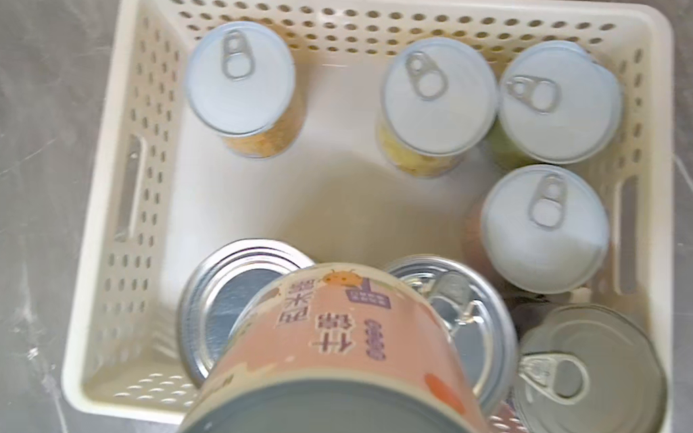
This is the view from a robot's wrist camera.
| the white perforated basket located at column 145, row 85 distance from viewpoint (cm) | 31.4 |
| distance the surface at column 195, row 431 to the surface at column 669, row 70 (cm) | 31.9 |
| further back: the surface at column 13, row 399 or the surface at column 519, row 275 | surface at column 13, row 399 |
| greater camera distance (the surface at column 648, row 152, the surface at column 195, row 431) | surface at column 648, row 152 |
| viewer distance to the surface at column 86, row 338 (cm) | 27.3 |
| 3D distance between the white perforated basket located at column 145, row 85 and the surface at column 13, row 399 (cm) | 24.9 |
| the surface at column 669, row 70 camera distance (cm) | 28.1 |
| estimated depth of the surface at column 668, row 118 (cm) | 27.8 |
